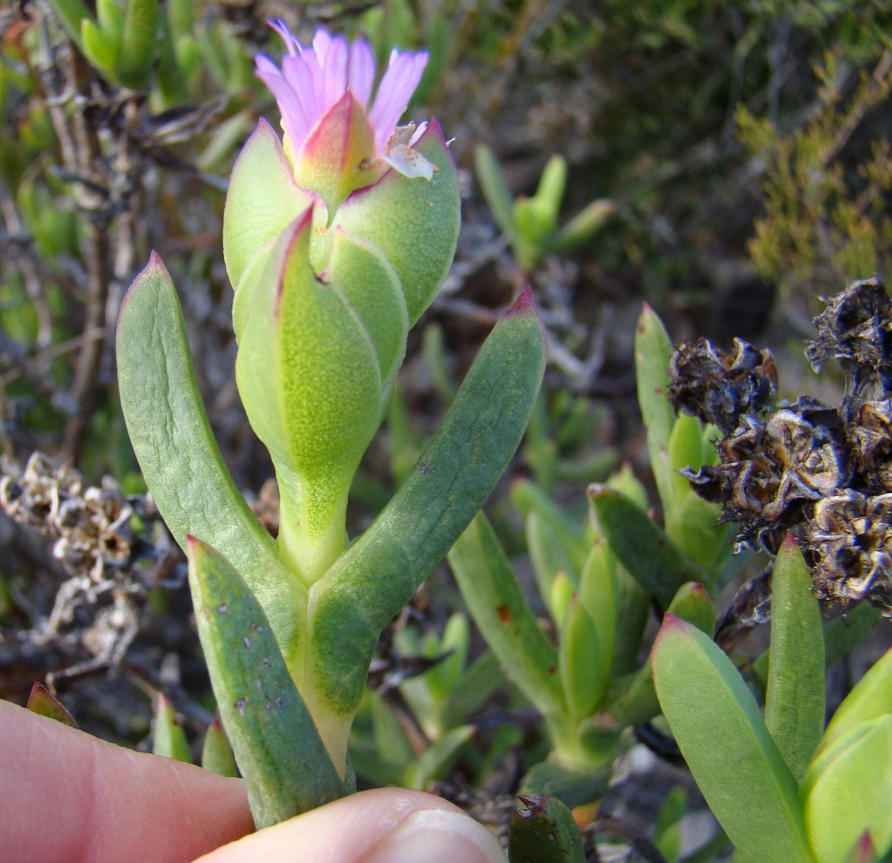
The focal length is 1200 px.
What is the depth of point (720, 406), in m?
0.127
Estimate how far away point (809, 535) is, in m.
0.116
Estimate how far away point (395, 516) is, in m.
0.116
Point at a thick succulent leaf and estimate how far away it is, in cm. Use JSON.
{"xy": [425, 507], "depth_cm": 11.7}
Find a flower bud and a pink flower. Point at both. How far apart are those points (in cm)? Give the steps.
Flower bud: pixel (319, 380), depth ≈ 10.9 cm
Pink flower: pixel (335, 79), depth ≈ 11.4 cm
Difference across the image ≈ 2.9 cm
Depth difference = 11.4 − 10.9 = 0.5 cm
Total distance = √(difference across the image² + depth difference²) = √(2.9² + 0.5²) = 2.9 cm
